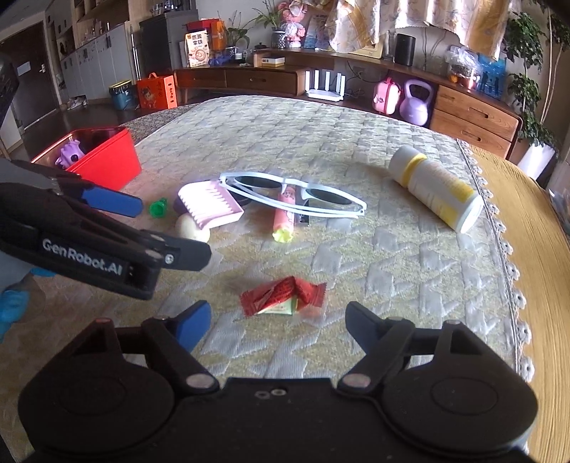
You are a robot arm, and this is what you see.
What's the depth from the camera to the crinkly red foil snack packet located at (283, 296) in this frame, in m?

The camera is 0.157 m from the crinkly red foil snack packet located at (283, 296).

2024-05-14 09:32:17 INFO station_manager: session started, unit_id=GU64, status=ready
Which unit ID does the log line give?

The log line gives the unit ID as GU64.

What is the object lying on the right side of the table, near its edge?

It is a white and yellow cylindrical container lying on its side.

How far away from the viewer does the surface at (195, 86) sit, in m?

Estimated at 1.799 m.

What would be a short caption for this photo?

Gripper over a cluttered quilted tabletop

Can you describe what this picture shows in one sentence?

A black robot gripper reaches over a table with a pale quilted cover, where a small red wrapper, a pair of white-framed sunglasses and other small items are lying, with wooden cabinets and plants in the background.

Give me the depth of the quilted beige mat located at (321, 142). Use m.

0.340 m from the camera.

